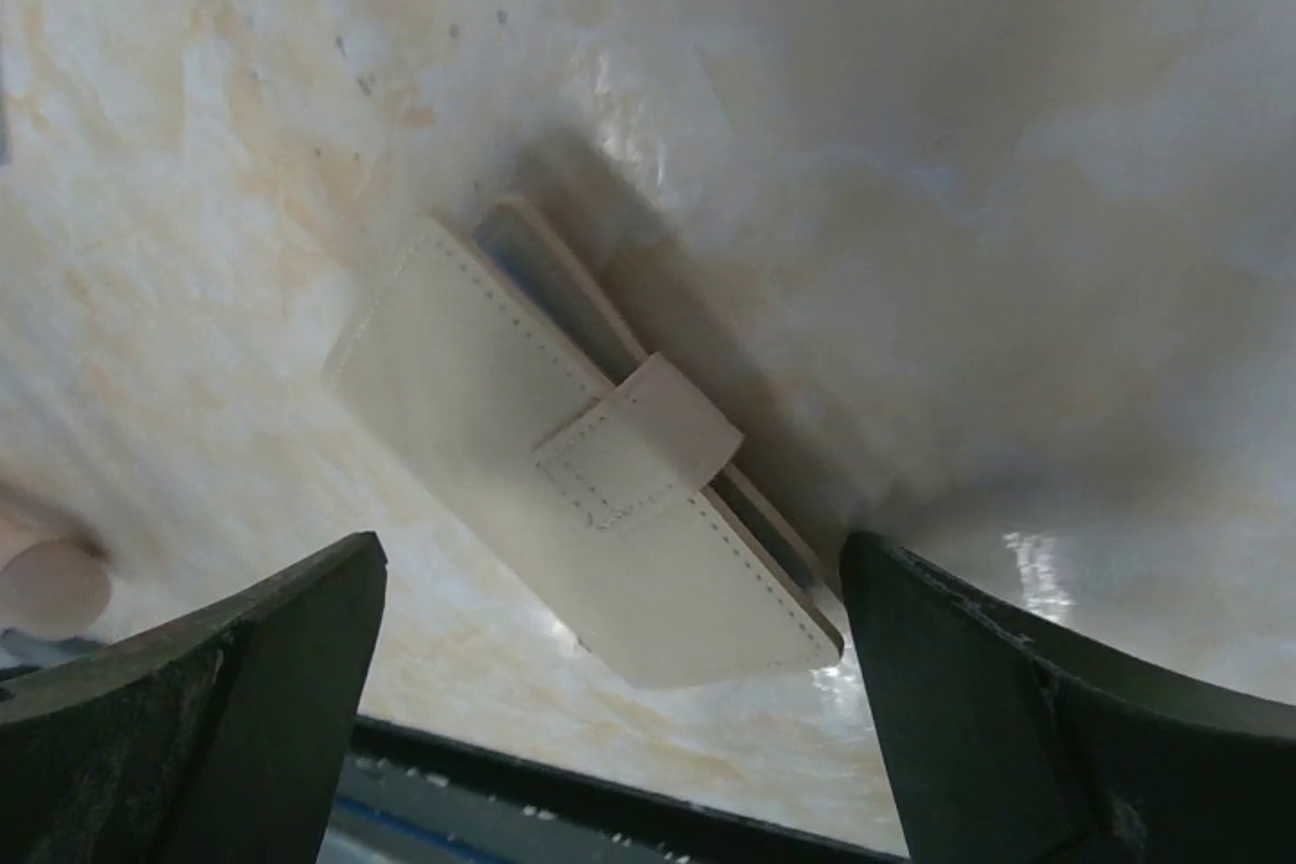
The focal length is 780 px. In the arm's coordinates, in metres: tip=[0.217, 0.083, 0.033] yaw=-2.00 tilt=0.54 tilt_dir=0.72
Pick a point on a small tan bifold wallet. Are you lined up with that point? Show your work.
Small tan bifold wallet: at (548, 423)
Where the gripper would land: (617, 541)
Gap right in the picture ≈ -0.014 m
Gap up in the picture ≈ 0.023 m
Picture right, in the arm's axes = (cos(yaw), sin(yaw)) = (cos(-2.00), sin(-2.00)) = (-0.416, -0.909)
Picture up, in the arm's axes = (-sin(yaw), cos(yaw)) = (0.909, -0.416)
Move = gap right · picture right + gap up · picture up = -0.014 · (-0.416, -0.909) + 0.023 · (0.909, -0.416) = (0.027, 0.003) m
Goal = tip + move = (0.217, 0.083) + (0.027, 0.003) = (0.244, 0.086) m
Length of the move = √(0.027² + 0.003²) = 0.027 m
Lined up (within 0.02 m)? 0.027 ≥ 0.02, so no
